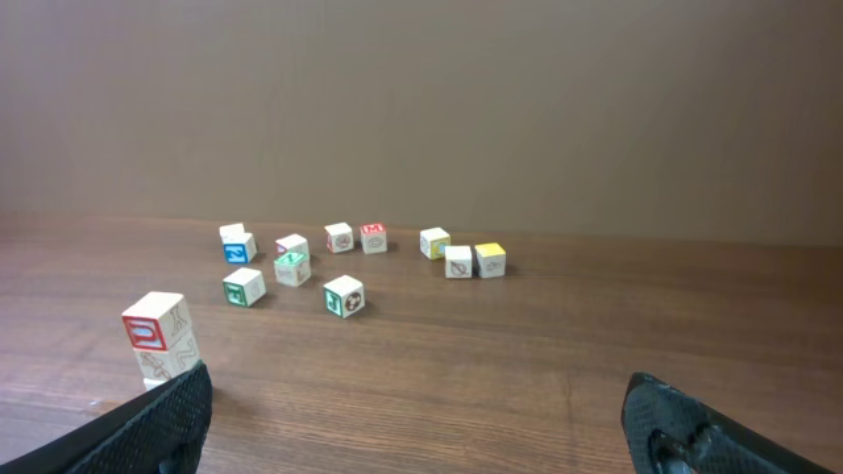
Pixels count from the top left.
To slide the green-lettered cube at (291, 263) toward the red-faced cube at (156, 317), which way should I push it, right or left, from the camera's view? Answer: Left
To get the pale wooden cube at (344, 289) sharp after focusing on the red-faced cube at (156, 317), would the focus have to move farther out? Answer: Yes
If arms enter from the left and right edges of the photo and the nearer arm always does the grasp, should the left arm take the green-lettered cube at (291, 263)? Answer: Yes
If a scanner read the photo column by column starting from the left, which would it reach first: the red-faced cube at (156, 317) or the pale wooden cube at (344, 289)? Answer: The red-faced cube
